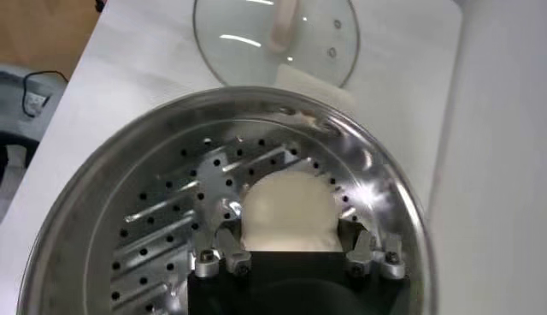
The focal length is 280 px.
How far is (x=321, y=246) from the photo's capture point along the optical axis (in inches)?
8.48

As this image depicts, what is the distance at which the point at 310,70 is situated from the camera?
47.7 cm

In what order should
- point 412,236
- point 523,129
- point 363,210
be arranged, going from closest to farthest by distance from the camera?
point 412,236 → point 363,210 → point 523,129

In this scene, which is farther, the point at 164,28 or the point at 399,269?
the point at 164,28

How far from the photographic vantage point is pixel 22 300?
17.4 cm

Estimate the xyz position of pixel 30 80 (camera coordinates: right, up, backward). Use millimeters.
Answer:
(-783, 253, -893)

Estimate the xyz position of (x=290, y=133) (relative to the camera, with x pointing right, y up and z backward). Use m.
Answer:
(0.014, 0.028, -0.298)

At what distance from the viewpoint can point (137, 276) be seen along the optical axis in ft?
0.829

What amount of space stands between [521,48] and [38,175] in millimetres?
727

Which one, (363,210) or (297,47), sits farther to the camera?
(297,47)

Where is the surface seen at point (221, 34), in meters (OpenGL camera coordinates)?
(-0.089, 0.203, -0.456)

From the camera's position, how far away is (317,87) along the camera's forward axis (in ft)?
0.864

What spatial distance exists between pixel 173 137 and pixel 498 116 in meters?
0.471

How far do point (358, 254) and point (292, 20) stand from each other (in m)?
0.387

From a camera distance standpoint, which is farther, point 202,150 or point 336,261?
point 202,150

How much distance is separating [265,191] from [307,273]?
92mm

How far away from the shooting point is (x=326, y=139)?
0.281 m

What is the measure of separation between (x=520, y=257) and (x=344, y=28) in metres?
0.424

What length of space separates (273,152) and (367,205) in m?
0.110

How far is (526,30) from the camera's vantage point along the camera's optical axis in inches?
17.21

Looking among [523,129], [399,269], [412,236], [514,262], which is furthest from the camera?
[523,129]

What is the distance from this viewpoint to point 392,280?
0.148m

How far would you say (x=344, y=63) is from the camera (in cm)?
49.3
